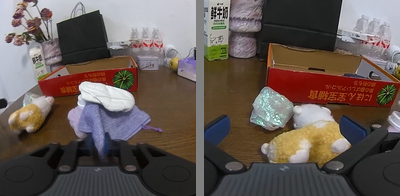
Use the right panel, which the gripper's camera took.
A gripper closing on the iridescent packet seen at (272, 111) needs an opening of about 6 centimetres.
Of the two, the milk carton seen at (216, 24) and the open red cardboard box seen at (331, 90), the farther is the milk carton.
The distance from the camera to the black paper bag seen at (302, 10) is 54 centimetres.
